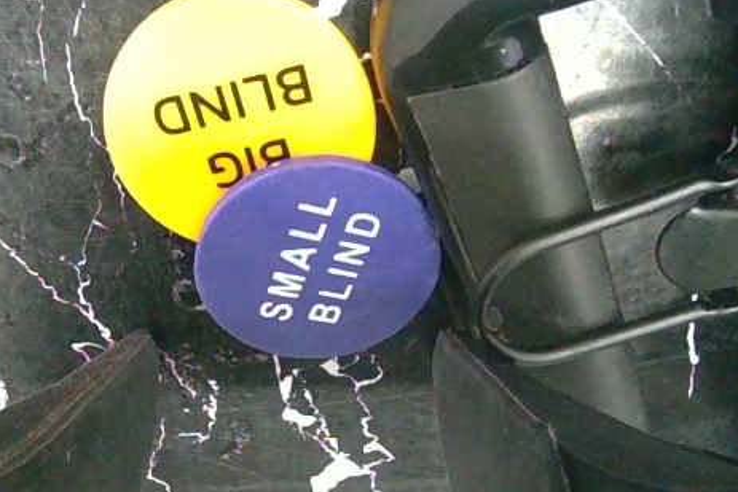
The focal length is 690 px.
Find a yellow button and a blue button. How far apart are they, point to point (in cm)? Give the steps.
Yellow button: at (238, 91), depth: about 12.1 cm
Blue button: at (317, 257), depth: about 13.3 cm
Offset in the image plane: about 3.2 cm
Depth offset = 13.3 - 12.1 = 1.2 cm
Straight-line distance = sqrt(offset in the image plane^2 + depth offset^2) = sqrt(3.2^2 + 1.2^2) = 3.4 cm
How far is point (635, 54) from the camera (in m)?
0.120
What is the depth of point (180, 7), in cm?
11.4
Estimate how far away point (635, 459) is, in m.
0.077
